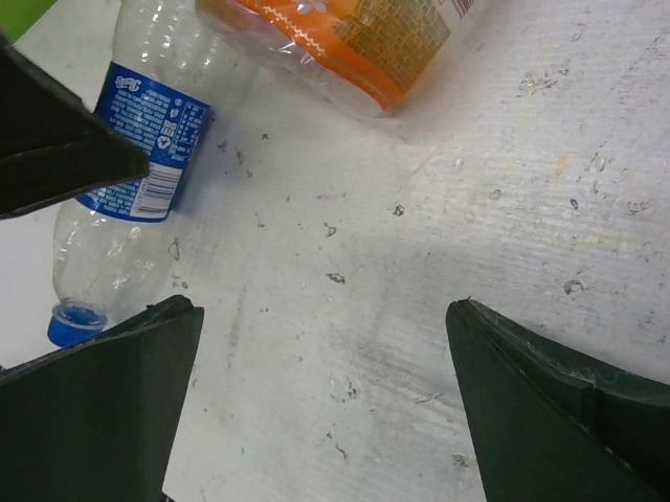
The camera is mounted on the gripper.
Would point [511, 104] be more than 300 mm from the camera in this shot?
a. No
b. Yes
a
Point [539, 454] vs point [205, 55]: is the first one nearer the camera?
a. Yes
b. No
a
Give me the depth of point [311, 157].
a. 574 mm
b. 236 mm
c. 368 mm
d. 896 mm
b
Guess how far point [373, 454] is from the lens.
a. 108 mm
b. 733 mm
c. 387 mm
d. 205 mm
d
